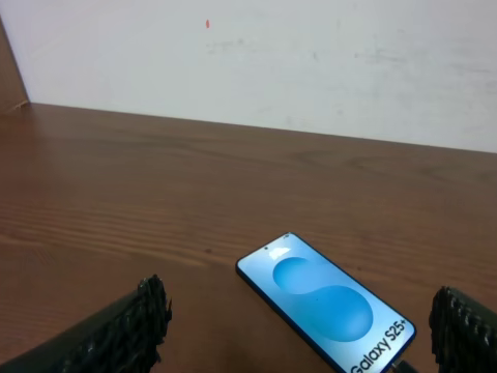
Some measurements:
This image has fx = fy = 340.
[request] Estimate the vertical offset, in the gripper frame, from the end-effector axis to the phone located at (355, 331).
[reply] 147 mm down.
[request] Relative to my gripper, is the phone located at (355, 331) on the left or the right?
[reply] Right.
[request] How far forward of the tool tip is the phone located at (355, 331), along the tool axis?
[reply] 118 mm.
